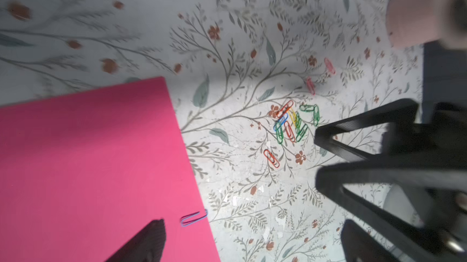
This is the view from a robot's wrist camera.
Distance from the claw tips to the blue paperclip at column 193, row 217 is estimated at 120 millimeters.
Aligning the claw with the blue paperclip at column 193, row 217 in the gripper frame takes 59 millimeters to the left and 79 millimeters down.
